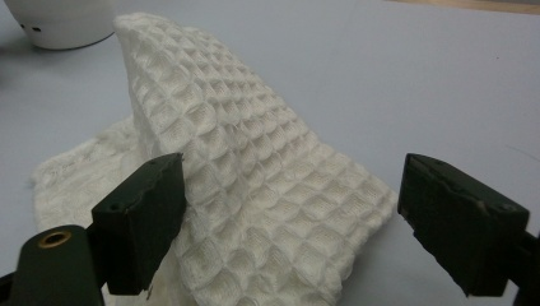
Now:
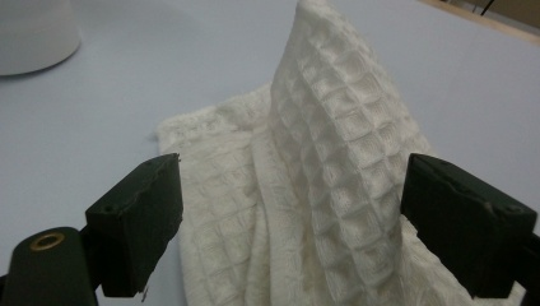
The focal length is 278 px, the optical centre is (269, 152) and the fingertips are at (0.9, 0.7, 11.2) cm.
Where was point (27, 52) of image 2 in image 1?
out of view
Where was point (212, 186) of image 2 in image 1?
[84, 213]
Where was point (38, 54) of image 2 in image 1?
out of view
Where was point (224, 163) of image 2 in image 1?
[98, 188]
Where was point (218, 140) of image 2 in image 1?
[93, 168]
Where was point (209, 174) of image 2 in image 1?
[81, 202]
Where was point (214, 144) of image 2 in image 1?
[88, 173]
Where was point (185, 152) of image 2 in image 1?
[58, 188]
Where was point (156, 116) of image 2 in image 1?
[35, 163]
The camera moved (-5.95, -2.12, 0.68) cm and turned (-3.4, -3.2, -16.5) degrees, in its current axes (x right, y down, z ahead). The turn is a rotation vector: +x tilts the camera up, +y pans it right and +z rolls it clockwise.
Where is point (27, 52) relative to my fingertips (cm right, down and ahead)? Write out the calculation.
Match in image 1: out of view, so can't triangulate
Depth ≈ 17.4 cm
Right of the camera ≈ -15.3 cm
Down from the camera ≈ -6.3 cm
From the fingertips = (right, down, depth) - fingertips = (-15.3, -6.3, 17.4) - (0.9, 0.7, 11.2) = (-16.2, -7.0, 6.2) cm
Would the fingertips close on that exact spot? no
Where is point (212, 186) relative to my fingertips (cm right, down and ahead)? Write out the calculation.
Match in image 1: (84, 213)
Lens distortion: small
With the camera's turn undone = (84, 213) rotated by (3.4, 3.2, 16.5) degrees = (100, 144)
Disparity in x = 100 - 212 = -112 px
Pixels from centre = 100 - 269 = -169 px
Depth = (focal length * move right - pixels from centre * move ahead) / disparity = (278 * (-5.95) - (-169) * 0.68) / (-112) = (-1654.1 - (-114.92)) / (-112) = -1539.18 / (-112) = 13.7 cm
Right of the camera = (x - centre x) * depth / focal length = (212 - 269) * 13.7 / 278 = -2.8 cm
Down from the camera = (y - centre y) * depth / focal length = (186 - 152) * 13.7 / 278 = 1.7 cm
From the fingertips = (right, down, depth) - fingertips = (-2.8, 1.7, 13.7) - (0.9, 0.7, 11.2) = (-3.7, 1.0, 2.5) cm
Would the fingertips close on that exact spot? no
